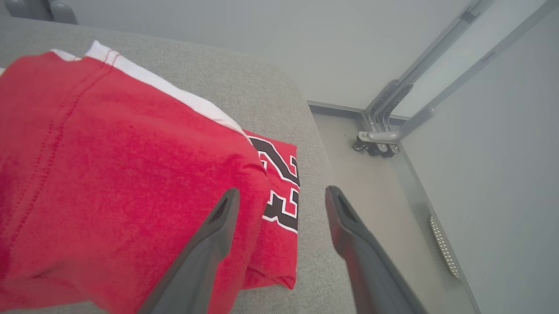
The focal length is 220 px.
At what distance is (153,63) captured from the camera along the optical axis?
26.7 cm

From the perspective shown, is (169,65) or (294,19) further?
(294,19)

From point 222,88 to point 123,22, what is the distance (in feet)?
1.291

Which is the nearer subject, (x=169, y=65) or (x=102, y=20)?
(x=169, y=65)

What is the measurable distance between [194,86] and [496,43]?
660mm

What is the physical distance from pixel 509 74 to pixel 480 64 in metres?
0.069

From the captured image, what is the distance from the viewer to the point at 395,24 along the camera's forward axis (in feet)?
1.843

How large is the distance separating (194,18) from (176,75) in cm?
32.3

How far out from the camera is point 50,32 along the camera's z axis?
0.243 m

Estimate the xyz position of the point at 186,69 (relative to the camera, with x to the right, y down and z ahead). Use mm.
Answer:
(-122, -115, 283)

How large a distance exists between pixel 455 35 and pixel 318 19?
0.366m

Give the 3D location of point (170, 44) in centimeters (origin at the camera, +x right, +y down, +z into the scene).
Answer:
(-15.6, -16.0, 30.5)

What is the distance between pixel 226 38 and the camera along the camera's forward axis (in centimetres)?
54.4

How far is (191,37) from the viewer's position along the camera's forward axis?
527 mm

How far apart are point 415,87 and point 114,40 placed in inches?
30.16

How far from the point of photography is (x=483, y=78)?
1.623ft

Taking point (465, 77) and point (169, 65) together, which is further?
point (465, 77)

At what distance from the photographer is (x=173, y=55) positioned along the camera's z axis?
292 mm

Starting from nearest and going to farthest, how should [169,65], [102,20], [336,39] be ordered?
[169,65]
[102,20]
[336,39]

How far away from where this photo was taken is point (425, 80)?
634 mm

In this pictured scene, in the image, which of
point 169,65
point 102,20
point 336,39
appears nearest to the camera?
point 169,65

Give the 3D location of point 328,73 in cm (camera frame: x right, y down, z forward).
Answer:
(16.2, -26.3, 68.2)

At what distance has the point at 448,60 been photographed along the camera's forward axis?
56.6 centimetres
